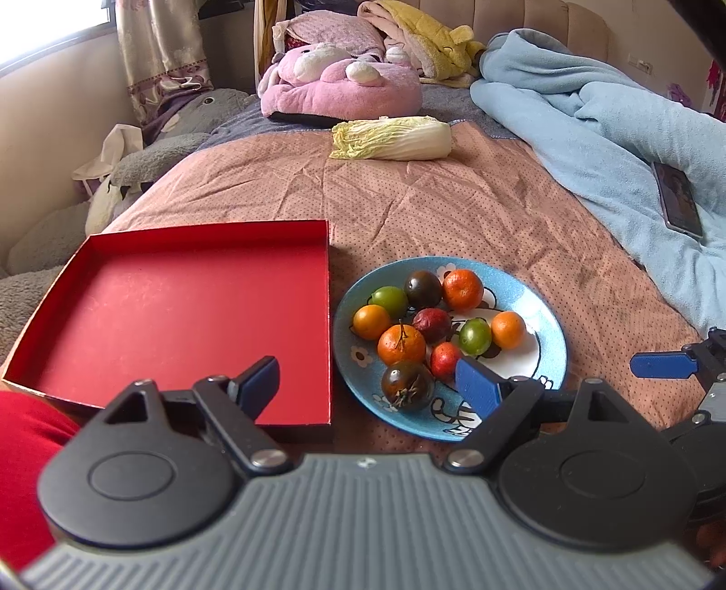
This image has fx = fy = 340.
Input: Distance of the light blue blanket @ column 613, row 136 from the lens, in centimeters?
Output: 46.0 cm
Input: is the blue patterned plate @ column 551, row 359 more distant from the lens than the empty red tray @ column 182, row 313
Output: no
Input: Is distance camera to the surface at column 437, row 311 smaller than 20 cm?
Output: no
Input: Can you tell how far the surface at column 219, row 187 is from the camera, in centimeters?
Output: 47.2 cm
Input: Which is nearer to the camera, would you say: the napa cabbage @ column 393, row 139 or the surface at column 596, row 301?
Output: the surface at column 596, row 301
